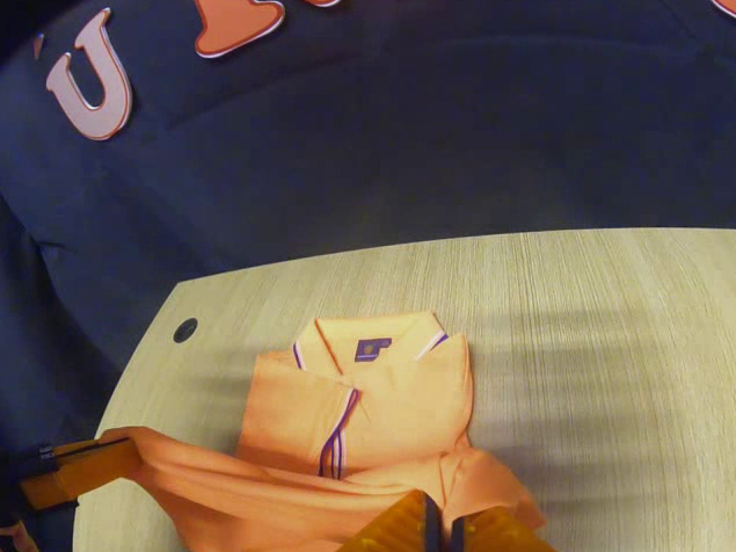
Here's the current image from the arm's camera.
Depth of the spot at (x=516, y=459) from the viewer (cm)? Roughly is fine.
25 cm
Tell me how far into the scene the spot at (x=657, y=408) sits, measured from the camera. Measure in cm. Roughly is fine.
23 cm
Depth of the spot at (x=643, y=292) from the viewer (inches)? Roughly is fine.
13 in
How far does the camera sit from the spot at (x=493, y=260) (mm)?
449 mm
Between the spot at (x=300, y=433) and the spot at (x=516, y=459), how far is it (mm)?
208 mm
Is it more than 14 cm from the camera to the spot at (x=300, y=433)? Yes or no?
Yes
